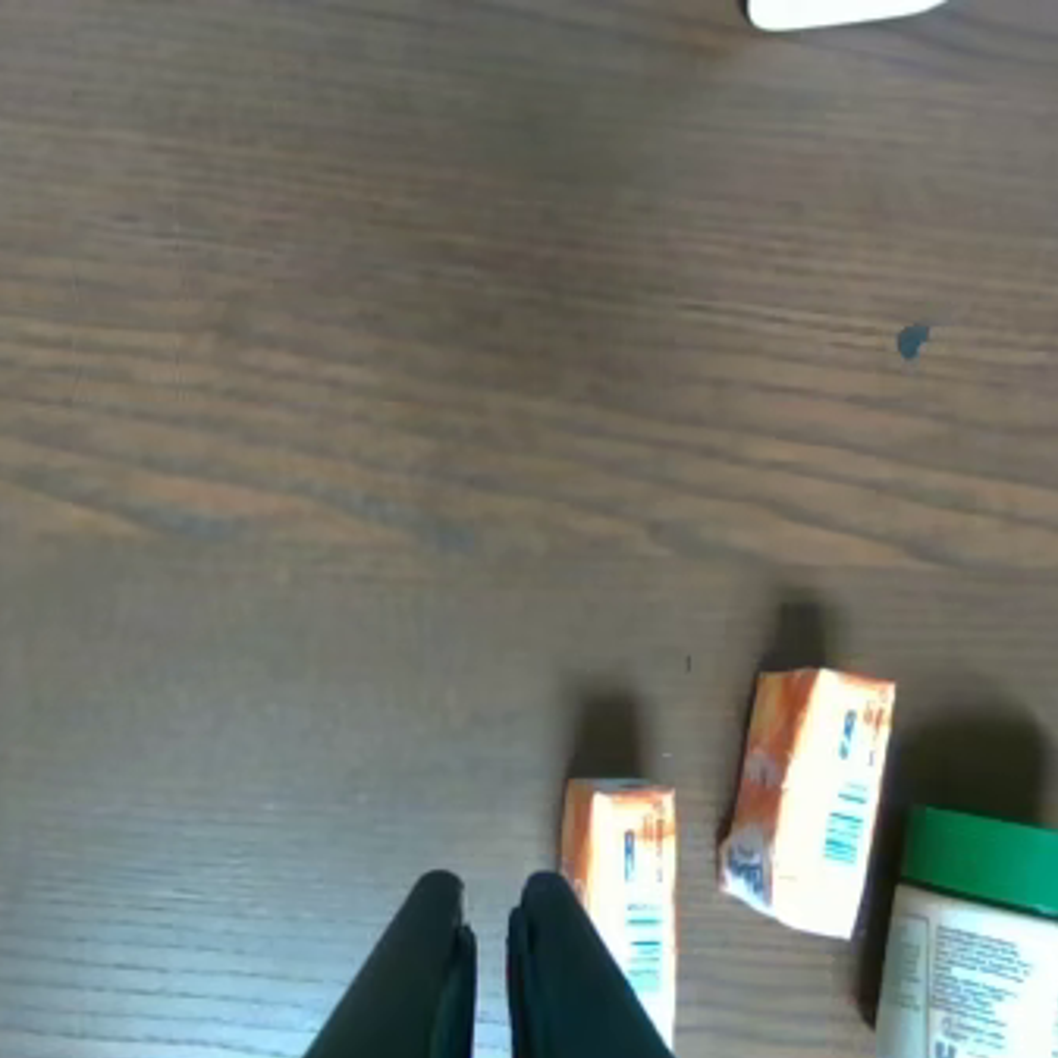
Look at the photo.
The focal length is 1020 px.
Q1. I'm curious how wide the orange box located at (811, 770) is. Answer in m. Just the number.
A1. 0.043

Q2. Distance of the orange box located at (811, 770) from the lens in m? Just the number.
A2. 0.294

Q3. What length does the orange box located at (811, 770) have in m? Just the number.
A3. 0.071

